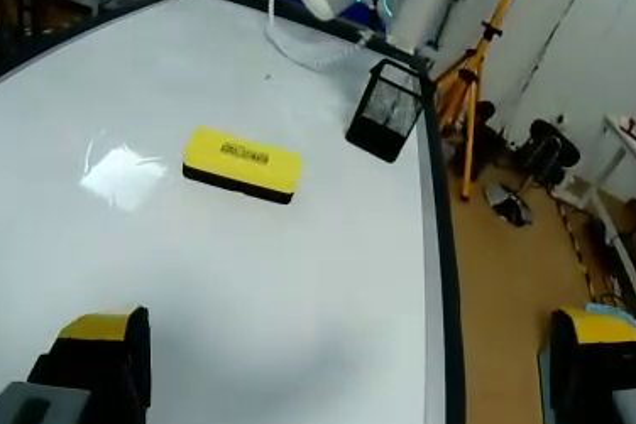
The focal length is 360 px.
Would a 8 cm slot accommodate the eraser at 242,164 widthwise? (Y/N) Y
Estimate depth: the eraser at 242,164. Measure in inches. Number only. 12.3
